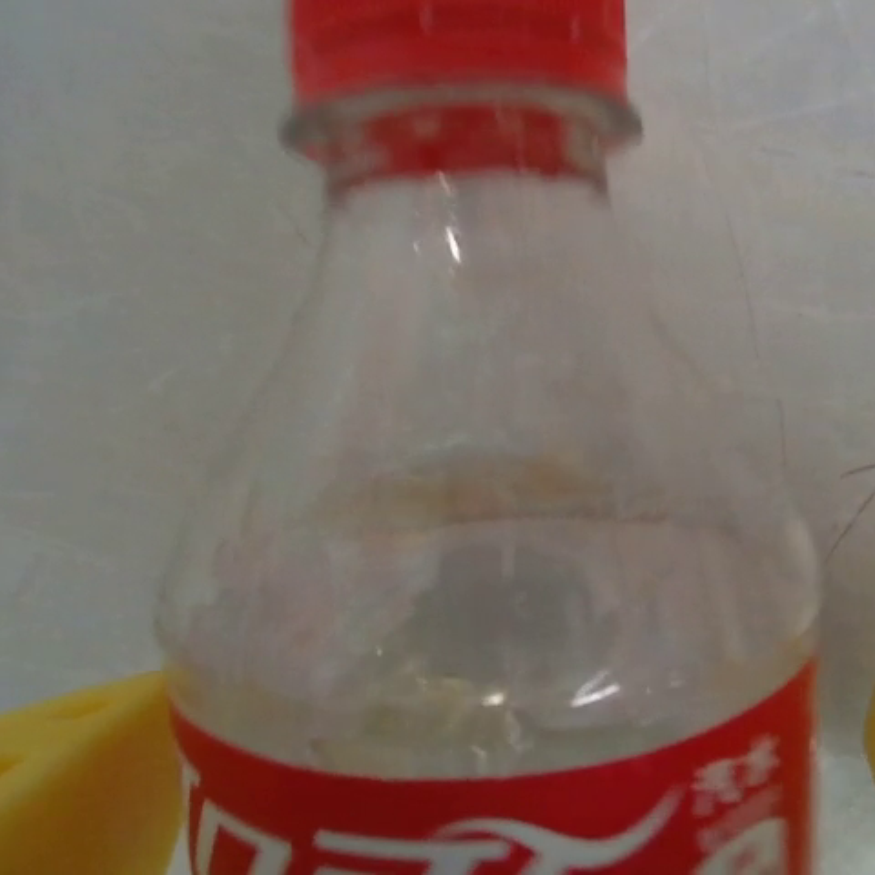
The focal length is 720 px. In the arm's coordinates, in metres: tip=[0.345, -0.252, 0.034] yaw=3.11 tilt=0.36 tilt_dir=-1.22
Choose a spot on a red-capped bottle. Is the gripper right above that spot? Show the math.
Red-capped bottle: pixel (485, 474)
Spot straight below the gripper: (535, 710)
Error right in the image ≈ -0.006 m
Error up in the image ≈ 0.031 m
Image right, in the arm's axes = (cos(yaw), sin(yaw)) = (cos(3.11), sin(3.11)) = (-1.000, 0.032)
Image up, in the arm's axes = (-sin(yaw), cos(yaw)) = (-0.032, -1.000)
Move = error right × image right + error up × image up = -0.006 × (-1.000, 0.032) + 0.031 × (-0.032, -1.000) = (0.005, -0.031) m
New position = tip + move = (0.345, -0.252) + (0.005, -0.031) = (0.350, -0.283) m
Distance to move = √(0.005² + (-0.031)²) = 0.031 m
Lined up (within 0.02 m)? 0.031 ≥ 0.02, so no
